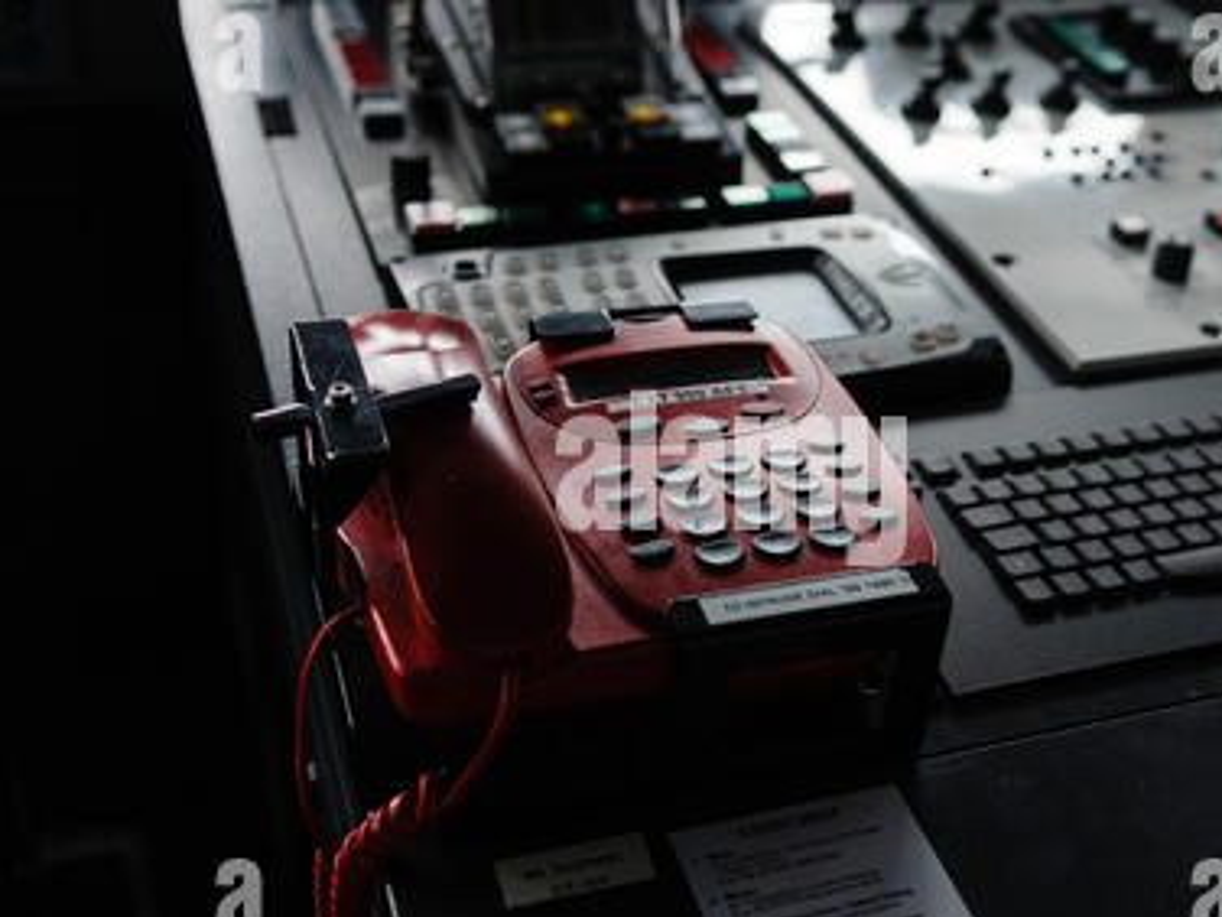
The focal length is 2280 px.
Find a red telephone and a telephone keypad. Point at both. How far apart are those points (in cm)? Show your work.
Red telephone: pixel (596, 538), depth ≈ 69.3 cm
Telephone keypad: pixel (752, 502), depth ≈ 71.2 cm
Difference in the image plane ≈ 4.9 cm
Depth difference = 71.2 - 69.3 = 1.9 cm
Straight-line distance = √(difference in the image plane² + depth difference²) = √(4.9² + 1.9²) = 5.3 cm
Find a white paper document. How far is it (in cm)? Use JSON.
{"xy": [830, 892], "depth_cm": 67.9}
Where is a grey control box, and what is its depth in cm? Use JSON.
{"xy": [755, 268], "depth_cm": 94.2}
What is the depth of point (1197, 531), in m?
0.814
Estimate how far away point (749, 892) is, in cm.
67.5
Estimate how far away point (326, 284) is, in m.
0.898
